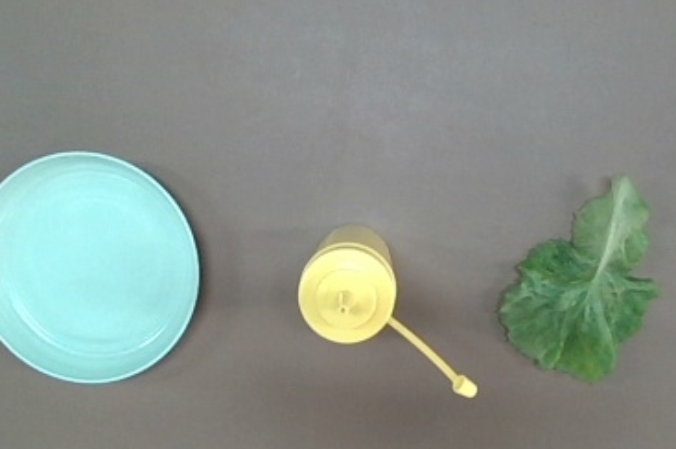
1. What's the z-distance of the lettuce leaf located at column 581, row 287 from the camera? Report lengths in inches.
Approx. 23.2 in
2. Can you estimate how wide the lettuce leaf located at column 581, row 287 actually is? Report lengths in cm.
Approx. 10.7 cm
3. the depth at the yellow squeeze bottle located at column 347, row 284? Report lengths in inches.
Approx. 17.5 in
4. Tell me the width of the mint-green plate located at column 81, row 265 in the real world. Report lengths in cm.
Approx. 19.9 cm
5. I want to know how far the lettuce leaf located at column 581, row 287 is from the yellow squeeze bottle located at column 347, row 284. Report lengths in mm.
Approx. 239 mm
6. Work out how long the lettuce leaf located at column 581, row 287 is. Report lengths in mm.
Approx. 165 mm
